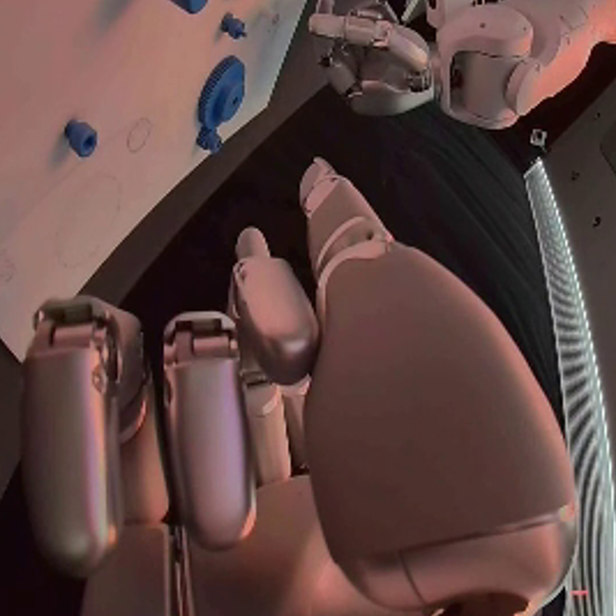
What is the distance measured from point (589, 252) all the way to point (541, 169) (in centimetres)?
109.8

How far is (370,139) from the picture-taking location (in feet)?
4.115

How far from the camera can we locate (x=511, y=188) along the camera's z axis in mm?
1955

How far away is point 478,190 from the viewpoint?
5.294 ft

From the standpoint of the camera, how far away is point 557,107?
189.7cm

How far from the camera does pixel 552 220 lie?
172.8 centimetres

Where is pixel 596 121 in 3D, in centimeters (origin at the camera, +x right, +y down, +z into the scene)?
(230.1, -120.5, 161.8)

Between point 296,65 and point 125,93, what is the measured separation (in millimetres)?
346

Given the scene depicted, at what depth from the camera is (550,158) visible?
2.030m

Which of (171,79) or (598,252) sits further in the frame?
(598,252)

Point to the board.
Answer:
[3,14]

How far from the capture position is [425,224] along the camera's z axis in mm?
1194

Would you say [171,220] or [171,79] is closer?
[171,79]

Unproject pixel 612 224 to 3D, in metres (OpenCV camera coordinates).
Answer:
(1.746, -0.372, 1.211)

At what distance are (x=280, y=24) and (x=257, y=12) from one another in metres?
0.063

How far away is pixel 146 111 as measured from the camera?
0.187 metres

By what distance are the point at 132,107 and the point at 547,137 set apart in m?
3.058

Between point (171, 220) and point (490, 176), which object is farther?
point (490, 176)
